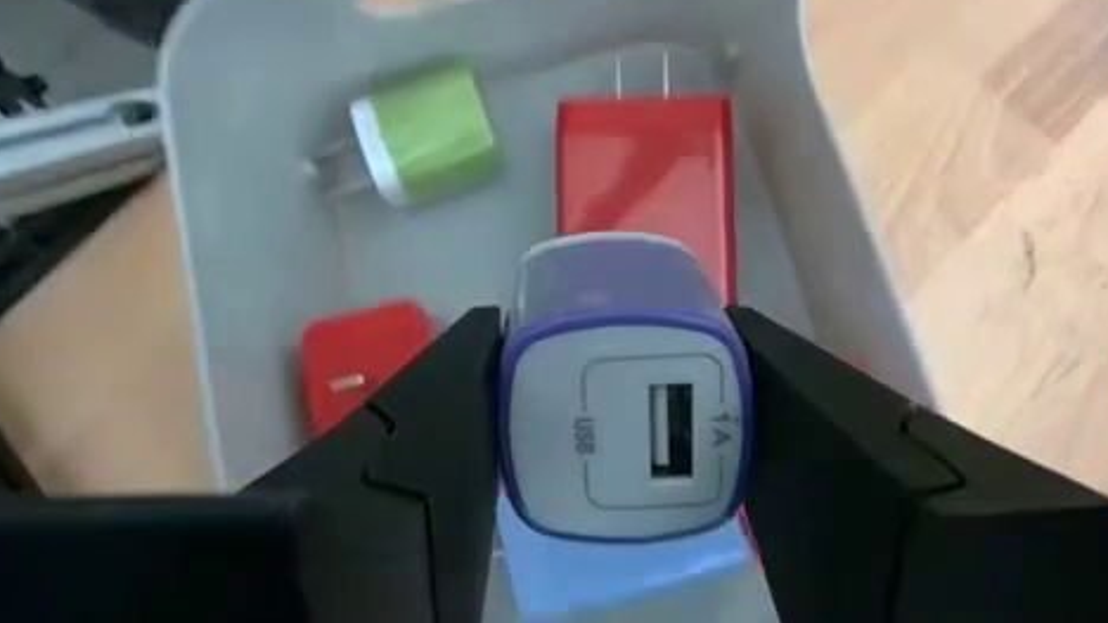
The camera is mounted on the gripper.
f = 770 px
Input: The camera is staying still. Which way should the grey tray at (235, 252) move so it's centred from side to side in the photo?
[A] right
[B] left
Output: A
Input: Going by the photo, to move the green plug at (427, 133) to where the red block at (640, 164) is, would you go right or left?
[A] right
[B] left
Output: A
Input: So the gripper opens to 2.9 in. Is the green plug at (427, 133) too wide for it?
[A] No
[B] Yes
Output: A
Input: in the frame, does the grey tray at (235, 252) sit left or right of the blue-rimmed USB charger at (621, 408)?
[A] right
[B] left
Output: B
